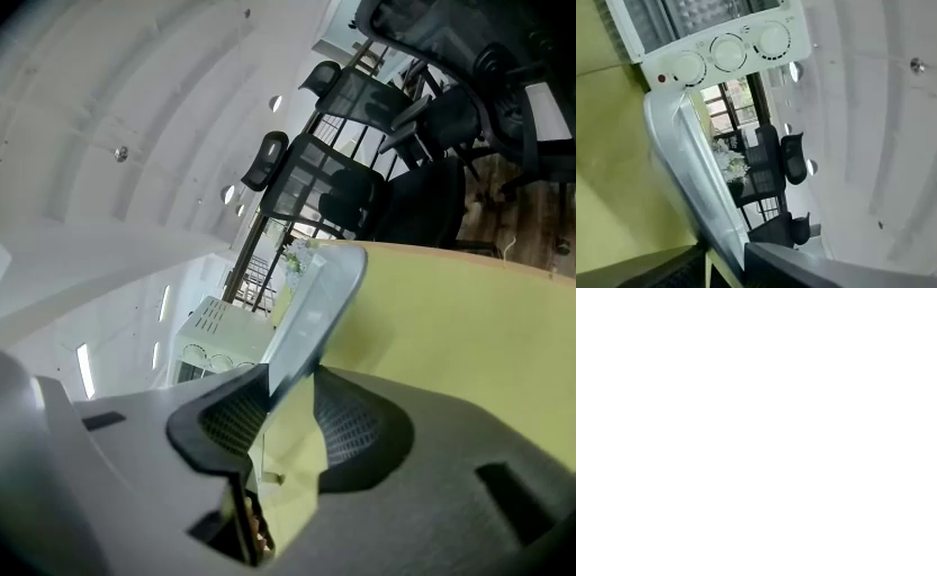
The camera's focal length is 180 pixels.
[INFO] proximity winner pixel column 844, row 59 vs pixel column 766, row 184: pixel column 766, row 184
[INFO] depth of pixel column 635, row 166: 209 millimetres
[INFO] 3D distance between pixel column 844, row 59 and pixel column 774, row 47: 4545 millimetres
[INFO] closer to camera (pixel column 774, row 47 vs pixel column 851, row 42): pixel column 774, row 47
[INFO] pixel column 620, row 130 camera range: 196 millimetres
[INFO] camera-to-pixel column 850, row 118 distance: 4489 millimetres
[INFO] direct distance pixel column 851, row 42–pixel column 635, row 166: 4511 millimetres
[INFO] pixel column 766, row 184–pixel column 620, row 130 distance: 1039 millimetres
